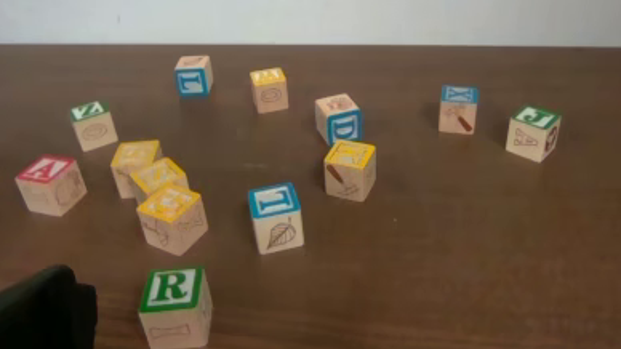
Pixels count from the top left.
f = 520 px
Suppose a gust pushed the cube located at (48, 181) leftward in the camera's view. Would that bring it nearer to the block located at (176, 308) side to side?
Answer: no
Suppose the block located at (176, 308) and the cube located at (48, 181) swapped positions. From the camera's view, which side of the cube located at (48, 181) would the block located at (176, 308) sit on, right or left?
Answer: left
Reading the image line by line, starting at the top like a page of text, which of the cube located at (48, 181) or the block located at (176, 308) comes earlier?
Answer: the cube
